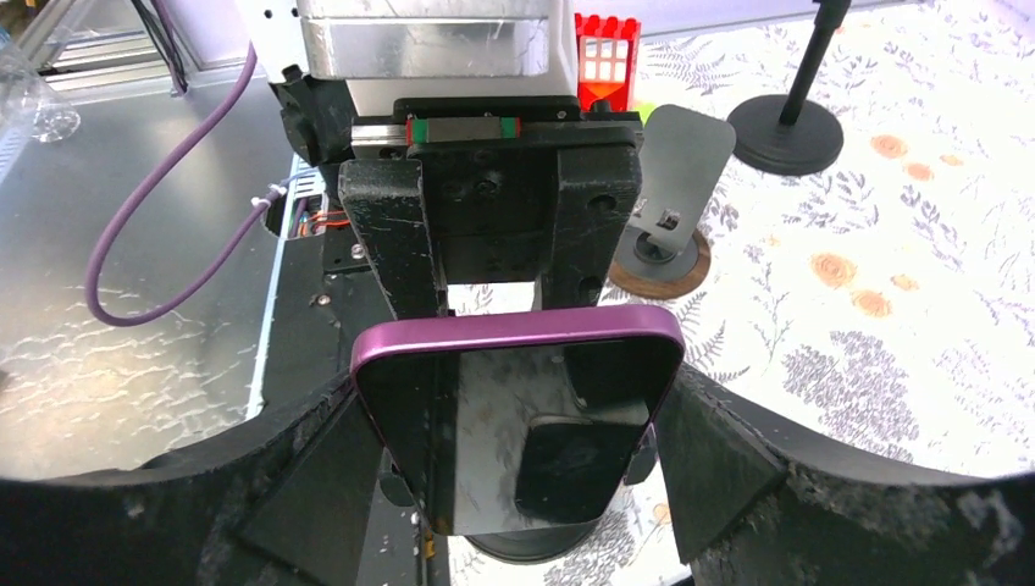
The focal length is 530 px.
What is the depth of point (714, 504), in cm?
9.8
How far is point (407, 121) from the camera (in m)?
0.137
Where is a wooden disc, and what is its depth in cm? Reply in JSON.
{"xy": [652, 289], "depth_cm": 43.3}
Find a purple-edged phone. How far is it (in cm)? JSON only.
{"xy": [512, 397], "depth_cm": 12.1}
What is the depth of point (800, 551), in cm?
6.8
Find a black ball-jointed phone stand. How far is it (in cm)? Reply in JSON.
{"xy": [789, 128], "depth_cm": 51.7}
